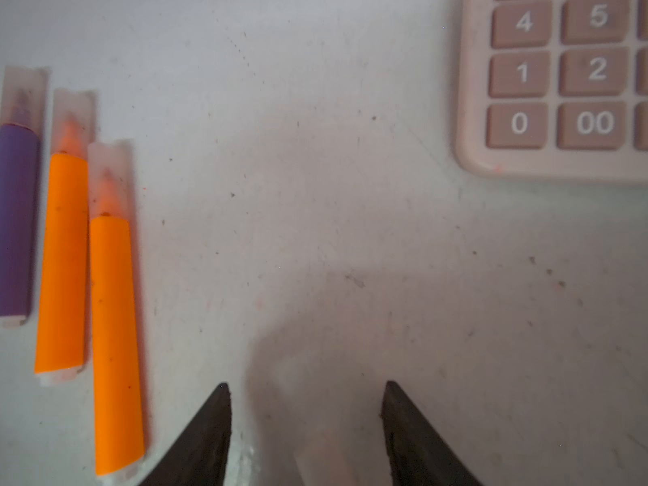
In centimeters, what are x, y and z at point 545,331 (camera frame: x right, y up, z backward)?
(7.5, -2.8, -10.0)

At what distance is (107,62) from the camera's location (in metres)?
0.144

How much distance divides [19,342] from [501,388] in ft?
0.685

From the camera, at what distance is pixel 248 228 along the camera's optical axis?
0.384 feet

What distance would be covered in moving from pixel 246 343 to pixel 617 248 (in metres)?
0.137

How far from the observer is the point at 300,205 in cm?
11.6

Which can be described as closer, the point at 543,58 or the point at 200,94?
the point at 543,58

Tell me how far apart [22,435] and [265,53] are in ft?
0.658

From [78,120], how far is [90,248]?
69 mm

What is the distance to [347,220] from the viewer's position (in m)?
0.113

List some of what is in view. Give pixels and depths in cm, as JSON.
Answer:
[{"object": "pink calculator", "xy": [585, 84], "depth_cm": 9.7}, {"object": "blurred pale pen cap", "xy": [320, 459], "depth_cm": 9.9}]

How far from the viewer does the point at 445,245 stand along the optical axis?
0.108 m

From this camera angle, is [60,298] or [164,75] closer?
[60,298]

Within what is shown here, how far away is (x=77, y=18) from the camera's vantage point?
0.502ft

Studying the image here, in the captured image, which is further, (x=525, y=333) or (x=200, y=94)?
(x=200, y=94)

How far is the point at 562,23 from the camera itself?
0.330 ft

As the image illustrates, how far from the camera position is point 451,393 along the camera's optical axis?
3.90 inches

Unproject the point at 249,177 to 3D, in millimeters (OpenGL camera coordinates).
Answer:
(-35, 28, -121)
